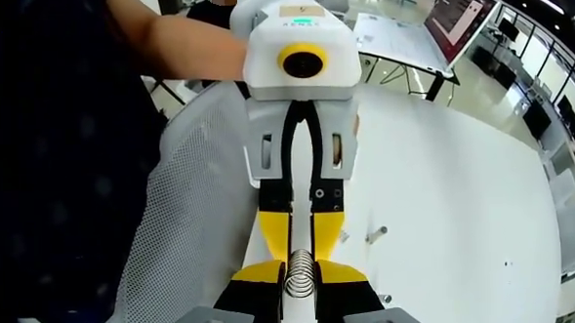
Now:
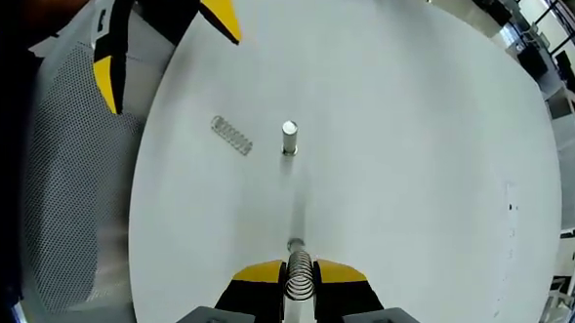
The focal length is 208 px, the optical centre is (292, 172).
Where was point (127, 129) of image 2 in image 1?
[237, 208]
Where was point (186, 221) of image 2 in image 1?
hidden
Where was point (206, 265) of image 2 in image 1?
[309, 314]
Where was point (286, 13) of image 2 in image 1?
[358, 133]
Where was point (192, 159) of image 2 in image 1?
[304, 243]
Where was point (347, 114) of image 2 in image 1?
[400, 218]
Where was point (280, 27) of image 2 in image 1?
hidden
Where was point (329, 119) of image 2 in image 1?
[390, 221]
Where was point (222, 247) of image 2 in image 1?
hidden
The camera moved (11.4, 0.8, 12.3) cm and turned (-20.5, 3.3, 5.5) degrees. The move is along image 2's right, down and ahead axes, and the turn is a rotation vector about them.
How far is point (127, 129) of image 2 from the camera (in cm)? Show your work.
Match in image 1: (237, 208)
Lens distortion: too large to triangulate
Depth ≈ 21.2 cm
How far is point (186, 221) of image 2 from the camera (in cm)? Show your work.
Match in image 1: hidden, so can't triangulate
Depth ≈ 19.5 cm
